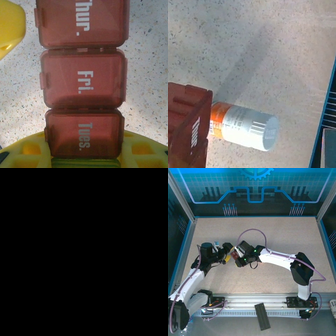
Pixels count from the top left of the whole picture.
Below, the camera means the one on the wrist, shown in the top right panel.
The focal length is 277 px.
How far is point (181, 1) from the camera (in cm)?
27.4
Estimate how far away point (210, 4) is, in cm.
31.3
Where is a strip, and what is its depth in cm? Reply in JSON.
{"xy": [171, 154], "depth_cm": 9.8}
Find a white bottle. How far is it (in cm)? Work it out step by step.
Position in the image: (245, 126)
Edge pixels: (238, 144), (248, 107)
Span in the image = √((248 - 238)² + (144 - 107)²) = 38 px
Real span ≈ 4.3 cm
Depth = focal length · real span / span in the image = 277 · 4.3 / 38 = 31.3 cm
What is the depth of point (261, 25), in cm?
42.1
